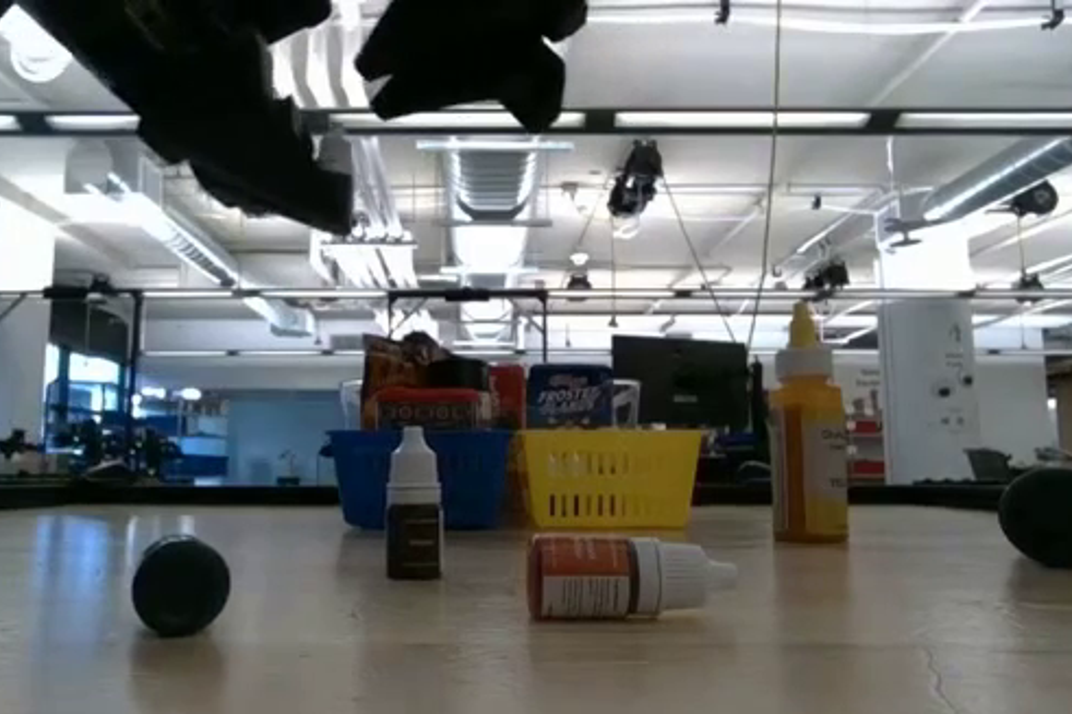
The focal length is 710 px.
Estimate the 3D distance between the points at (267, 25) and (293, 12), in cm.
1.4
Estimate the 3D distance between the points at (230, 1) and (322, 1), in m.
0.05
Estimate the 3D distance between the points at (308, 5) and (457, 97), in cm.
8.7
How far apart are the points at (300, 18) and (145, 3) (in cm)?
11.4
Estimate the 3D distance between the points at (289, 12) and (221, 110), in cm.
7.8
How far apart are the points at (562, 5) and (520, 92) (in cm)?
4.2
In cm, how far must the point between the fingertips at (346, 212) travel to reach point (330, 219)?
1.3
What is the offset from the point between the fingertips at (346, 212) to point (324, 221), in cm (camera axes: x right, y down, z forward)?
-1.2, 0.2, 1.0
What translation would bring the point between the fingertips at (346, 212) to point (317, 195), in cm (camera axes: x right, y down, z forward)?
-0.9, -0.3, -1.6
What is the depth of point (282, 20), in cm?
34.6
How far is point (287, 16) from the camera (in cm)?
34.4
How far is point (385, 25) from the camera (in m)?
0.29
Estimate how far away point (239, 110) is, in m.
0.30
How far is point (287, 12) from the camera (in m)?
0.34
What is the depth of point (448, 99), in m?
0.34
